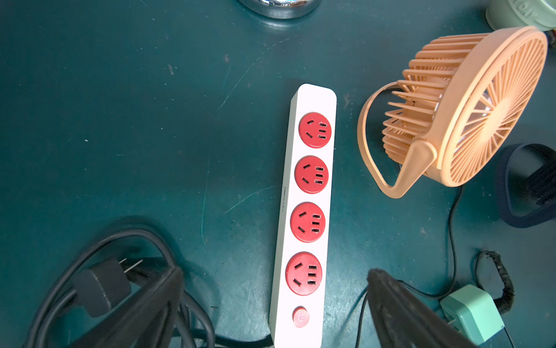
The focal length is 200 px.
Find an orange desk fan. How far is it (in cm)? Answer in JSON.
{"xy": [468, 85], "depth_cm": 14.0}
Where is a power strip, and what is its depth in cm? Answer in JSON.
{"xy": [302, 244], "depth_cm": 18.5}
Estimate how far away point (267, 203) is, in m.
0.21
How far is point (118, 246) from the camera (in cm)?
18.3
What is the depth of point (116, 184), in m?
0.19
